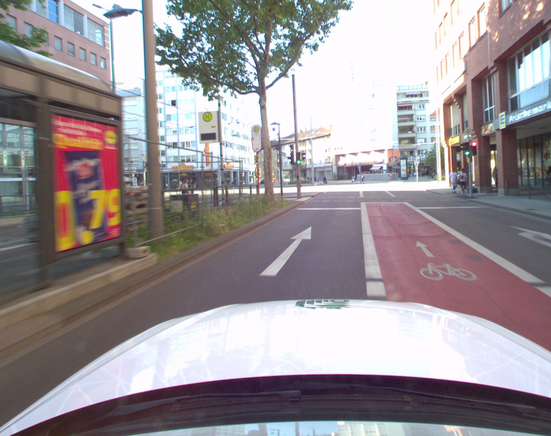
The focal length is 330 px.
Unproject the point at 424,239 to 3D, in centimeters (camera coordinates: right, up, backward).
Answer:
(348, -49, -732)

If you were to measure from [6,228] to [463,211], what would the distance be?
17417 mm

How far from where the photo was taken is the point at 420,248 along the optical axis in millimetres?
6521

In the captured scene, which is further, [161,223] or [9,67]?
[161,223]

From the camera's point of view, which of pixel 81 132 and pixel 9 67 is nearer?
pixel 9 67

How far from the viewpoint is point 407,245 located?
6792mm

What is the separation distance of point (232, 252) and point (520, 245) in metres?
5.90

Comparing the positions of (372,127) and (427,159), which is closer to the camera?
(427,159)

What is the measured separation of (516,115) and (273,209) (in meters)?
12.6

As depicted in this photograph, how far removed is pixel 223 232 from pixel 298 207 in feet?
24.1

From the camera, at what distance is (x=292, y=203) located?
16.9 m

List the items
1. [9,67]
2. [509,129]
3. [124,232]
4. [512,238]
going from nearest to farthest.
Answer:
[9,67]
[124,232]
[512,238]
[509,129]

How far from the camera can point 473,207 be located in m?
13.0

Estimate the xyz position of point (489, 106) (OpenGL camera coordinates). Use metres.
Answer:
(13.61, 6.92, -18.51)

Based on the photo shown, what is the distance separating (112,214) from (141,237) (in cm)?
187

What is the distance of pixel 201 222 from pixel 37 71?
4.80 metres

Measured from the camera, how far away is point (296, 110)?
70.2 feet

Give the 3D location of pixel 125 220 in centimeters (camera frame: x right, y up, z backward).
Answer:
(-234, 0, -561)

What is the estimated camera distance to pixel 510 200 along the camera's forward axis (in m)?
14.0

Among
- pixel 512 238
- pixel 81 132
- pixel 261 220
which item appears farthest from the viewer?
pixel 261 220

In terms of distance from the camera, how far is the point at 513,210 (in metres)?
11.4

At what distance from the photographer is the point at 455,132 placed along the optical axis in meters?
25.8

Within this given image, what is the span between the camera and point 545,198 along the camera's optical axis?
13536mm
